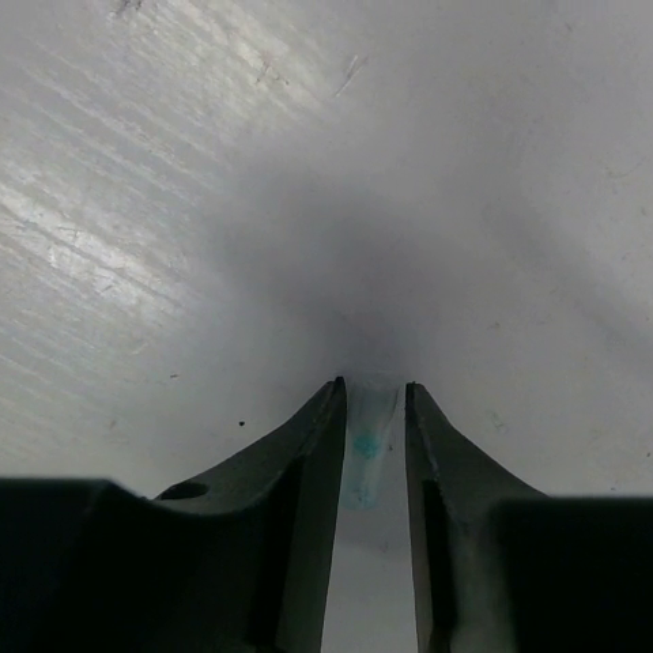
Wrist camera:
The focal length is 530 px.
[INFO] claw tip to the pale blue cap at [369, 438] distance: 1.7 centimetres.
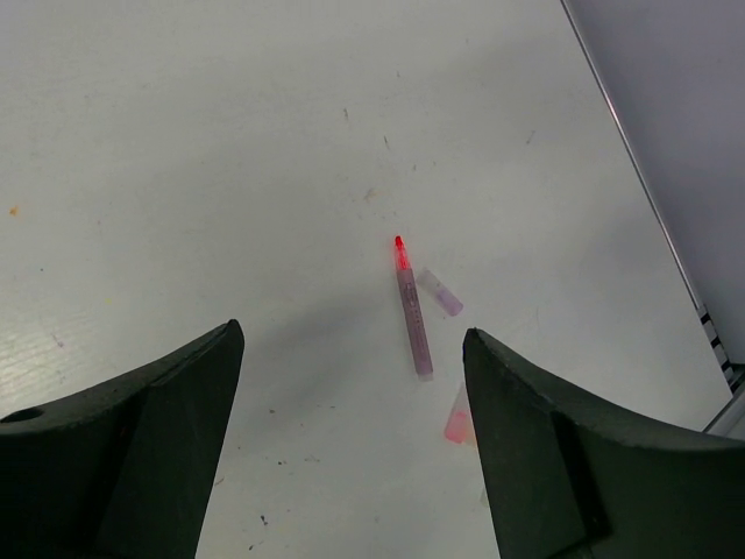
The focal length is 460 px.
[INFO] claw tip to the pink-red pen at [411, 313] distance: 18.5 centimetres.
